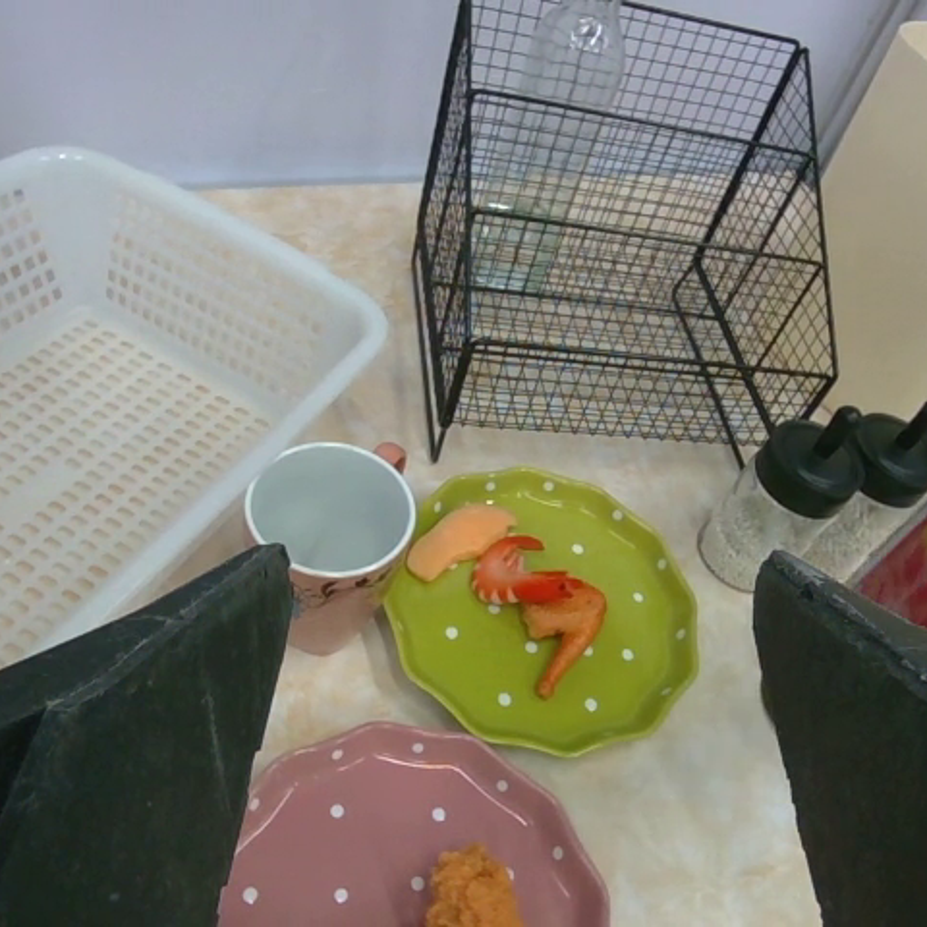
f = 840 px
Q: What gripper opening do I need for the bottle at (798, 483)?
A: 6 cm.
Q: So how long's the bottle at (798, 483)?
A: 14 cm.
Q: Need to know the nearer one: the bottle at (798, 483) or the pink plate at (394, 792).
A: The pink plate.
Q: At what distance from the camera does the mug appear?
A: 45 cm.
